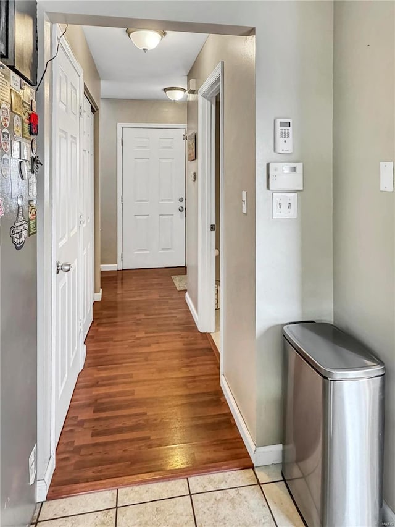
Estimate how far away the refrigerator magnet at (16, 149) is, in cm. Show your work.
Edges: (15, 140), (15, 158)
Physical size ≈ 6.0 cm
Apparent size = 158 - 140 = 18 px
Focal length ≈ 390 px
Depth = focal length * physical size / apparent size = 390 * 6.0 / 18 = 130.0 cm
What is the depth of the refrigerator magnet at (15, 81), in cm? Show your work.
Edges: (10, 70), (19, 92)
Physical size ≈ 7.6 cm
Apparent size = sqrt((19 - 10)^2 + (92 - 70)^2) = 24 px
Depth = focal length * physical size / apparent size = 390 * 7.6 / 24 = 123.5 cm
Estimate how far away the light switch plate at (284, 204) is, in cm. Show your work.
Edges: (284, 192), (284, 219)
Physical size ≈ 11.8 cm
Apparent size = 219 - 192 = 27 px
Depth = focal length * physical size / apparent size = 390 * 11.8 / 27 = 170.4 cm
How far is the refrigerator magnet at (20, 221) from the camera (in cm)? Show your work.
Edges: (19, 196), (18, 250)
Physical size ≈ 19.1 cm
Apparent size = sqrt((19 - 18)^2 + (250 - 196)^2) = 54 px
Depth = focal length * physical size / apparent size = 390 * 19.1 / 54 = 137.9 cm
